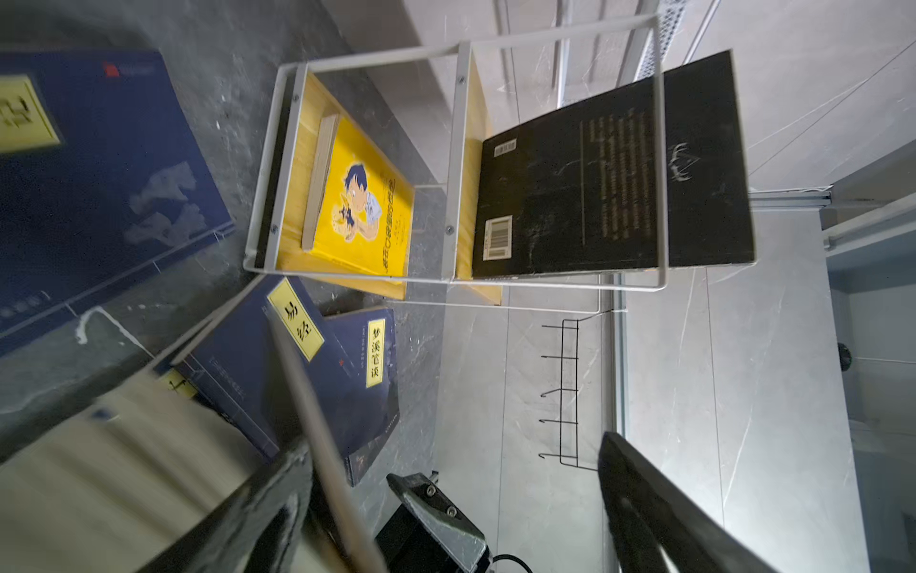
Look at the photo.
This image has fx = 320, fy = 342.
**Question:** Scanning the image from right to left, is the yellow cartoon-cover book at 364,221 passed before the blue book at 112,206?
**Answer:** yes

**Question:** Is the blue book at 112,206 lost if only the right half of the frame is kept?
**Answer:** yes

